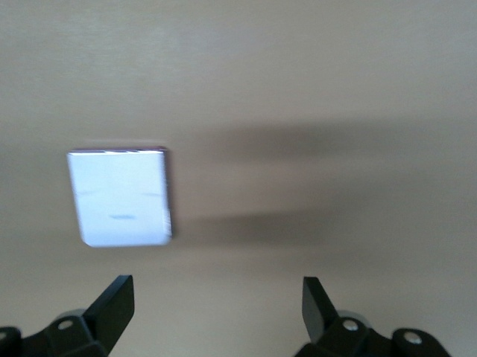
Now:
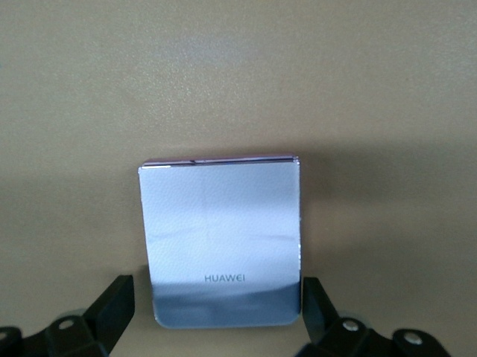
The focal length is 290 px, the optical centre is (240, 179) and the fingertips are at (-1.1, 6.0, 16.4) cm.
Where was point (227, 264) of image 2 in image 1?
[124, 209]
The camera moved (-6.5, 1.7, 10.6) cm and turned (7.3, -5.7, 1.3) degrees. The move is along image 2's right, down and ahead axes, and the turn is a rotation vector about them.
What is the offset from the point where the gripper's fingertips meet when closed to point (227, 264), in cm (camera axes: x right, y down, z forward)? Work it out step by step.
Match in image 1: (124, 209)
Lens distortion: small
With the camera's turn undone = (124, 209) rotated by (-7.3, 5.7, -1.3) degrees = (155, 248)
Parallax in x = 155 - 227 = -72 px
Pixels from centre = 155 - 240 = -85 px
Depth = (focal length * move right - pixels from centre * move ahead) / parallax = (290 * (-6.5) - (-85) * 10.6) / (-72) = (-1885 - (-901)) / (-72) = -984 / (-72) = 13.7 cm
Right of the camera = (x - centre x) * depth / focal length = (227 - 240) * 13.7 / 290 = -0.6 cm
Down from the camera = (y - centre y) * depth / focal length = (264 - 179) * 13.7 / 290 = 4.0 cm
From the fingertips = (right, down, depth) - fingertips = (-0.6, 4.0, 13.7) - (-1.1, 6.0, 16.4) = (0.5, -2.0, -2.7) cm
Would the fingertips close on that exact spot? no
